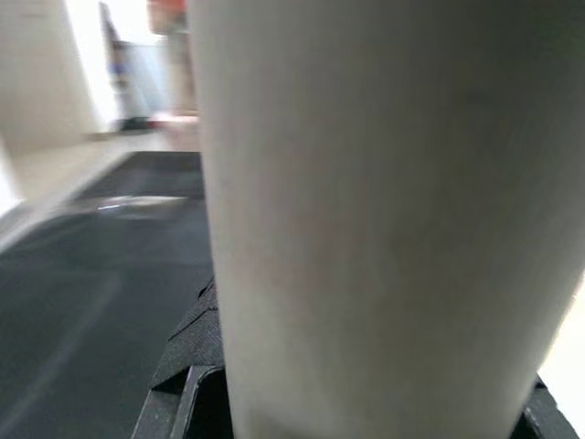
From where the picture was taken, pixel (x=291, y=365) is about 5.3 cm away.
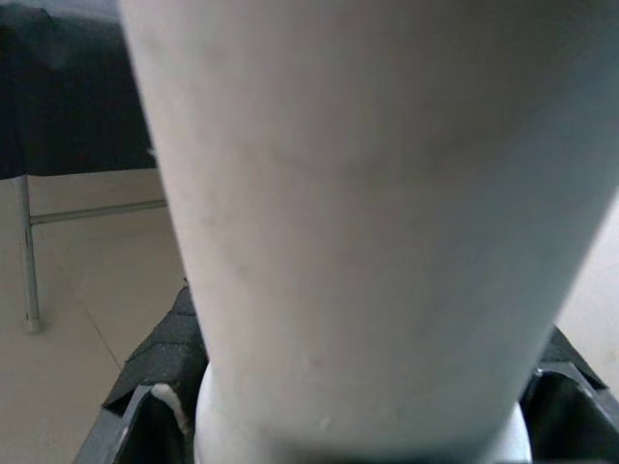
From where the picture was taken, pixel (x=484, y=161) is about 4.2 cm away.
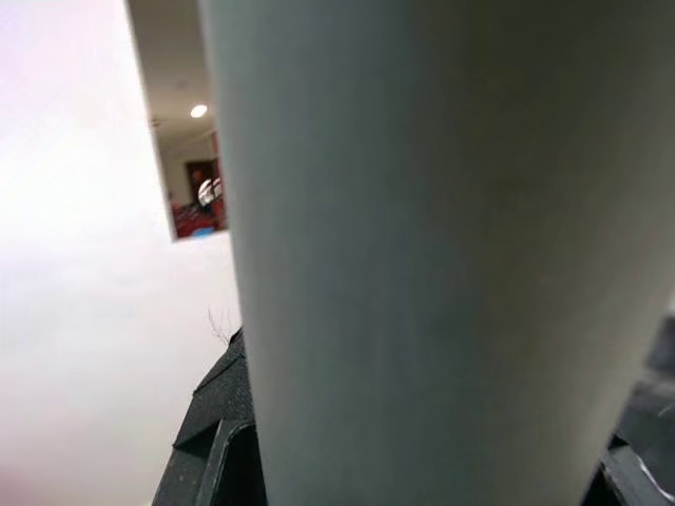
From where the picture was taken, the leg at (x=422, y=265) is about 4.2 cm away.
